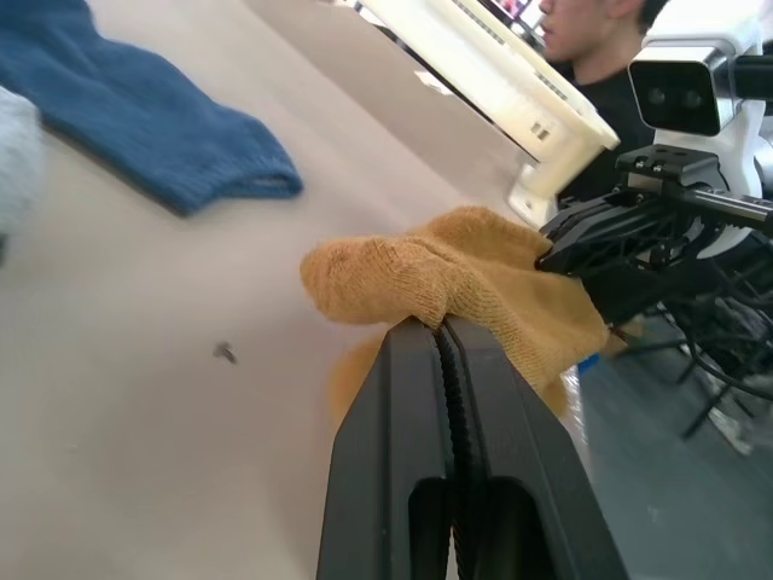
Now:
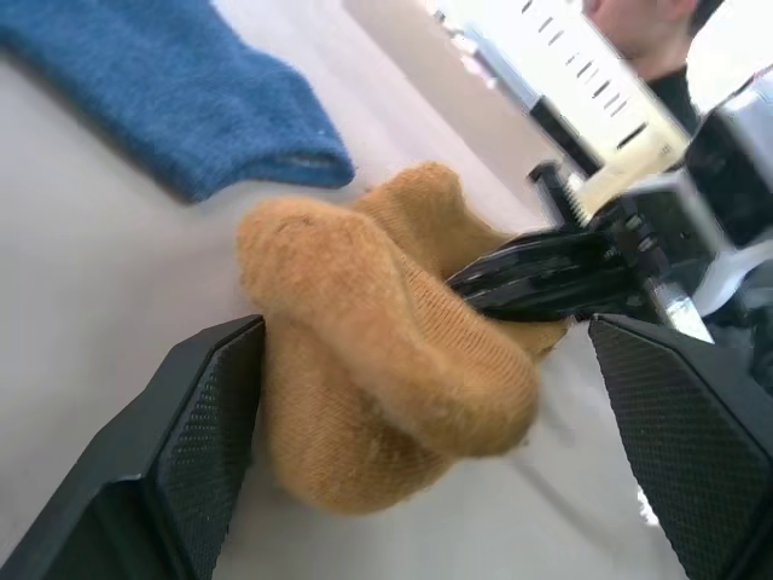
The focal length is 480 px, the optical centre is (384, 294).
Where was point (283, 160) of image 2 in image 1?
[248, 182]
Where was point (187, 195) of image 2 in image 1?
[183, 211]
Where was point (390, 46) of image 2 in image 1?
[343, 78]
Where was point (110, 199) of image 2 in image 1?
[136, 218]
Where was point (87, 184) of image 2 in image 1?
[122, 210]
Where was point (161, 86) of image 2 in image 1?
[160, 143]
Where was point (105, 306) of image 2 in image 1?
[141, 278]
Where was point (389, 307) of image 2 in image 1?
moved
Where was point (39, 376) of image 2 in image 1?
[111, 313]
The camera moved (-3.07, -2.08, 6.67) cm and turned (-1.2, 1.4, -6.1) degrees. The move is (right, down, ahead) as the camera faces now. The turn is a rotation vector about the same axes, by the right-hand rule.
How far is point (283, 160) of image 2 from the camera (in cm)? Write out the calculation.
Same point in image 1: (248, 182)
Lens distortion: small
Without the rotation = (248, 182) rotated by (1.2, -1.4, 6.1) degrees = (248, 156)
Parallax in x = 248 - 283 = -35 px
Pixels from centre = 248 - 384 = -136 px
Depth = (focal length * move right - pixels from centre * move ahead) / parallax = (480 * (-3.07) - (-136) * 6.67) / (-35) = (-1473.6 - (-907.12)) / (-35) = -566.48 / (-35) = 16.2 cm
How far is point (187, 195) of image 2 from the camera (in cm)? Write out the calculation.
Same point in image 1: (183, 211)
Lens distortion: small
Without the rotation = (183, 211) rotated by (1.2, -1.4, 6.1) degrees = (179, 178)
Parallax in y = 178 - 195 = -17 px
Pixels from centre = 178 - 294 = -116 px
Depth = (focal length * move down - pixels from centre * move ahead) / parallax = (480 * (-2.08) - (-116) * 6.67) / (-17) = (-998.4 - (-773.72)) / (-17) = -224.68 / (-17) = 13.2 cm
